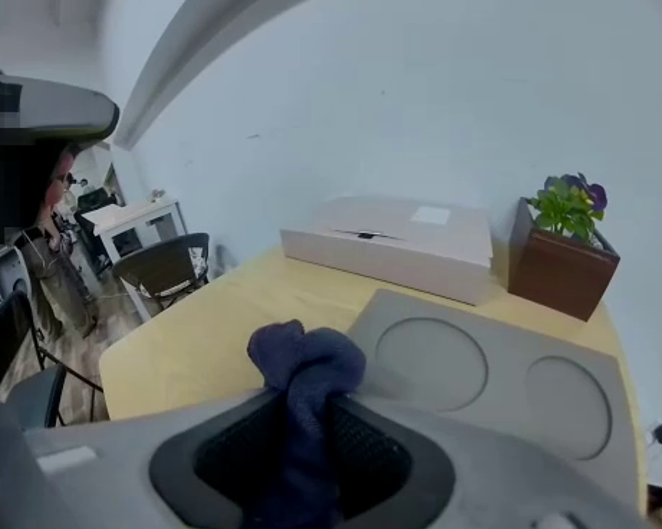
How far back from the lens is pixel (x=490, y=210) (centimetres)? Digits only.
38.7

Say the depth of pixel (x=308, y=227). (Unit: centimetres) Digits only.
35.6

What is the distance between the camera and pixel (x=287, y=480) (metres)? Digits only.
0.079

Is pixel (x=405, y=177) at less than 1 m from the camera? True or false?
True

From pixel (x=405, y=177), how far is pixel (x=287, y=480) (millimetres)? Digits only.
522

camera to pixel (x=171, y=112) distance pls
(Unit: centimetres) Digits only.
88.0

